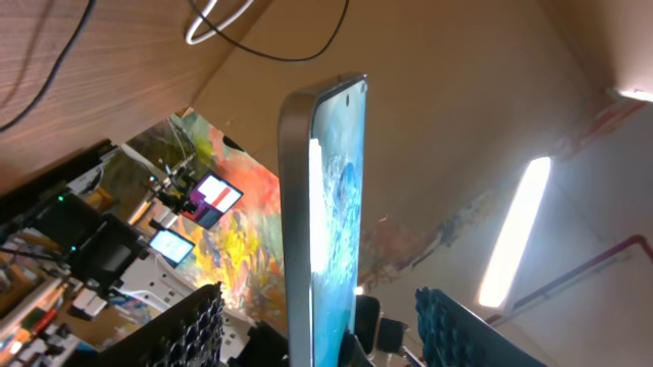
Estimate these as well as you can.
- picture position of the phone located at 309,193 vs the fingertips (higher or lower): higher
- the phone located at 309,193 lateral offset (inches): left 0.1
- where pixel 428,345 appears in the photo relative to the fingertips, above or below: below
